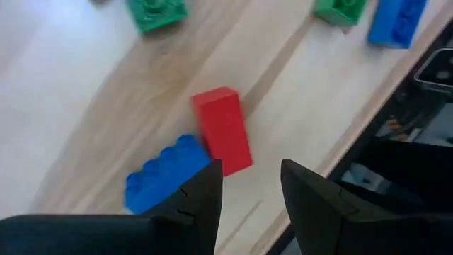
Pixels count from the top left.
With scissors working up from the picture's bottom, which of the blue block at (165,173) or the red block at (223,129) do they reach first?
The blue block.

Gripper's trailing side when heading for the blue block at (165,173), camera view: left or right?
Right.

